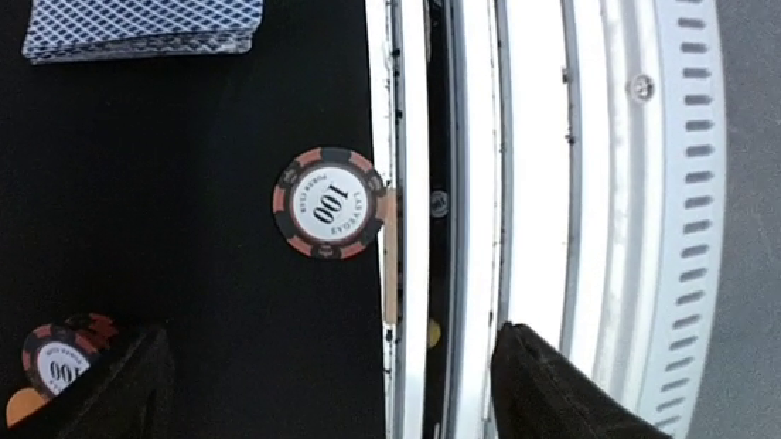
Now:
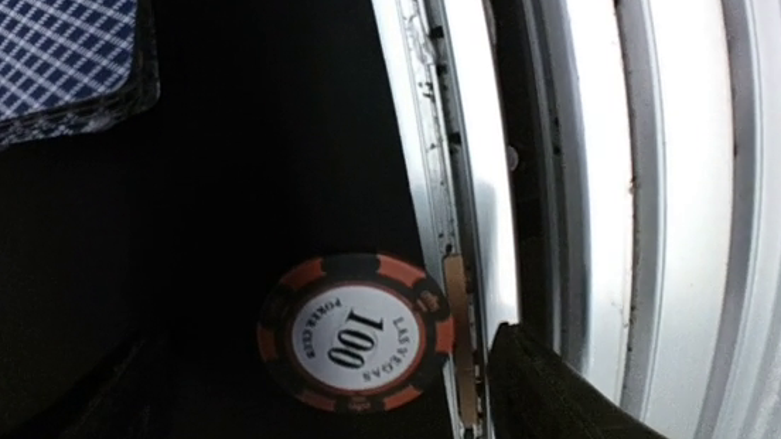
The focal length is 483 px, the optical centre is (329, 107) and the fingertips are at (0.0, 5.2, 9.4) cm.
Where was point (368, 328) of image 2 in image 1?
[339, 196]
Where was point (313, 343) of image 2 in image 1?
[306, 202]
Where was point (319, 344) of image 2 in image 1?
[309, 204]
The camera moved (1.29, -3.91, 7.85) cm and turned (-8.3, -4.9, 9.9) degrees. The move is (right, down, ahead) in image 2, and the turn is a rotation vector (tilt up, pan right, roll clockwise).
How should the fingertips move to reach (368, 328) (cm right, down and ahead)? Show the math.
Same point in image 1: (339, 196)
Lens distortion: significant, but it mostly cancels in the depth
Corrected for the turn = (339, 196) rotated by (8.3, 4.9, -9.9) degrees = (389, 119)
Shift in y = 119 - 328 = -209 px
Pixels from centre = 119 - 107 = 12 px
Depth = (focal length × move down - pixels from centre × move ahead) / shift = (483 × (-3.91) - 12 × 7.85) / (-209) = (-1888.53 - 94.2) / (-209) = -1982.73 / (-209) = 9.5 cm
Right of the camera ≈ 0.8 cm
Down from the camera ≈ 4.7 cm
From the fingertips = (right, down, depth) - fingertips = (0.8, 4.7, 9.5) - (0.0, 5.2, 9.4) = (0.8, -0.5, 0.1) cm
Is that point where the fingertips would close? yes
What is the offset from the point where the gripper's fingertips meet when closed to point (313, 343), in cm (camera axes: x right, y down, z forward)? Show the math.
Same point in image 1: (306, 202)
Lens distortion: significant, but it mostly cancels in the depth
Corrected for the turn = (306, 202) rotated by (8.3, 4.9, -9.9) degrees = (358, 130)
Shift in y = 130 - 343 = -213 px
Pixels from centre = 130 - 107 = 23 px
Depth = (focal length × move down - pixels from centre × move ahead) / shift = (483 × (-3.91) - 23 × 7.85) / (-213) = (-1888.53 - 180.55) / (-213) = -2069.08 / (-213) = 9.7 cm
Right of the camera ≈ -0.4 cm
Down from the camera ≈ 5.2 cm
From the fingertips = (right, down, depth) - fingertips = (-0.4, 5.2, 9.7) - (0.0, 5.2, 9.4) = (-0.4, 0.0, 0.3) cm
Is that point where the fingertips would close? yes
